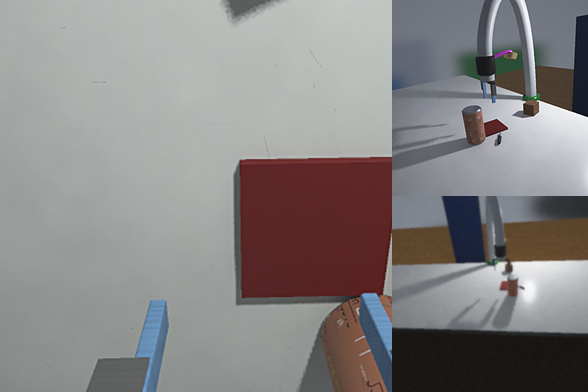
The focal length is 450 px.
What distance is the tile near (316, 226) from the camera at in centimetres? No need to be exact. Leave out the unit. -> 26
Along the viewing direction, how far away is point (319, 131) in centimetres? No need to be exact. Leave out the unit. -> 25
Point (208, 323) closer than point (313, 183)? Return a boolean. -> false
Give me the depth of point (38, 96). [centimetres] No need to be exact. Leave out the unit. -> 25
What is the depth value of point (190, 190) in centimetres? No need to be exact. Leave out the unit. -> 27
In this picture, how far from the camera is point (312, 158) in centimetres? No need to be exact. Leave out the unit. -> 25
Less than 13 cm from the camera: is that where point (183, 198) is? Return a boolean. -> false
